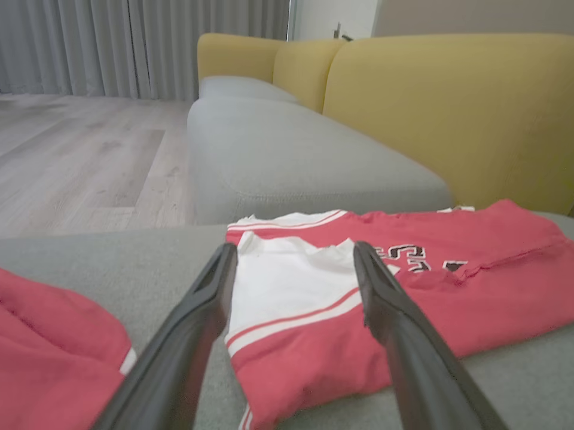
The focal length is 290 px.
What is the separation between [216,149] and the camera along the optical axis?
70.6 cm

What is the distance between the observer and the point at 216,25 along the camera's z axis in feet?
9.904

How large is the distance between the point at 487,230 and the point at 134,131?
2161 mm

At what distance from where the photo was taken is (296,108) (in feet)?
4.002

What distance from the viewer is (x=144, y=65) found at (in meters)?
3.027

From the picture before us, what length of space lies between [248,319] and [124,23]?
11.755 ft

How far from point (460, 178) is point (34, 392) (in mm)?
811

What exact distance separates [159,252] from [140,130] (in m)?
2.037

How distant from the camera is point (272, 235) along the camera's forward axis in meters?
0.313

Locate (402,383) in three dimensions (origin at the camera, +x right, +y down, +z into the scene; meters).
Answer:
(0.028, 0.041, 0.068)

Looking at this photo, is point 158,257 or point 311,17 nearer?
point 158,257

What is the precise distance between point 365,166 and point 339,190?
0.406 ft

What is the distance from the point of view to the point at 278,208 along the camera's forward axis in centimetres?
52.2

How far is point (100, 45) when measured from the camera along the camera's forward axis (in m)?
2.841

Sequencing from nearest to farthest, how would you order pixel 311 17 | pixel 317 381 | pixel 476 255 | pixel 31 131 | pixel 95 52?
pixel 317 381 < pixel 476 255 < pixel 31 131 < pixel 311 17 < pixel 95 52

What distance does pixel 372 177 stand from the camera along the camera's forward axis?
0.617 metres

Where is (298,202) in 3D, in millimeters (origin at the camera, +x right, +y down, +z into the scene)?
(21, -22, 534)

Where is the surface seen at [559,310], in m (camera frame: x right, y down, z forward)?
(0.224, 0.078, 0.223)

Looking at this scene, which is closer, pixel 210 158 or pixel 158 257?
pixel 158 257

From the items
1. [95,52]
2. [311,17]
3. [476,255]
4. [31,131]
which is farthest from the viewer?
[95,52]

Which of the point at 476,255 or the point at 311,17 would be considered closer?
the point at 476,255

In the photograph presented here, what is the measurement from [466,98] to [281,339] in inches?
30.29

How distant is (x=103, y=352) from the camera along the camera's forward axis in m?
0.157
